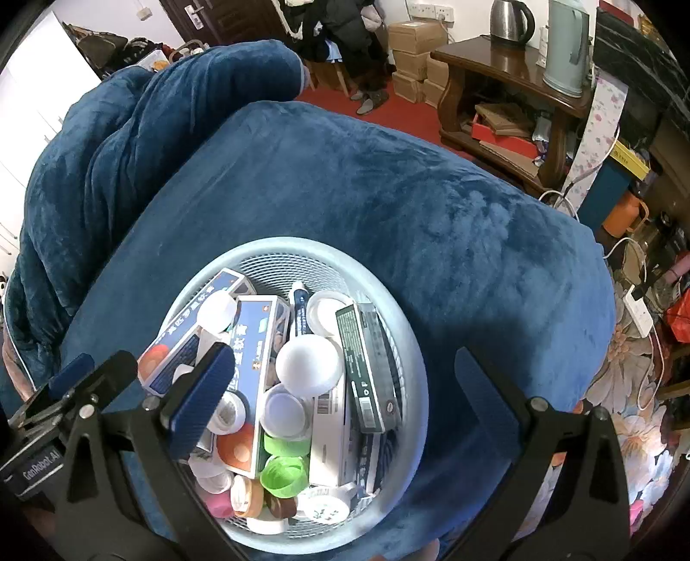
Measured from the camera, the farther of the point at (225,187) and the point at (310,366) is the point at (225,187).
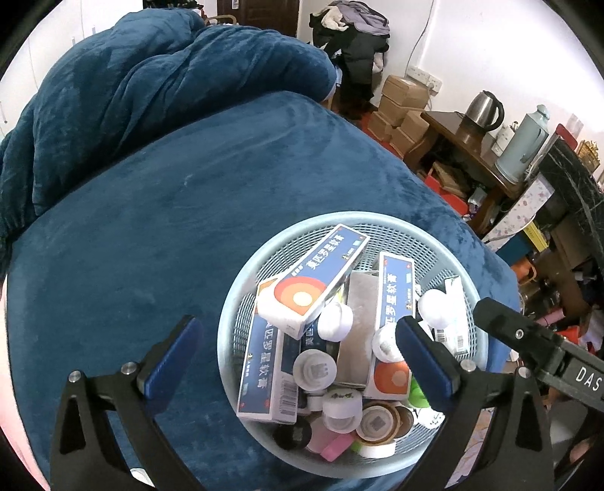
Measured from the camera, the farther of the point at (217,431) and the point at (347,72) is the point at (347,72).
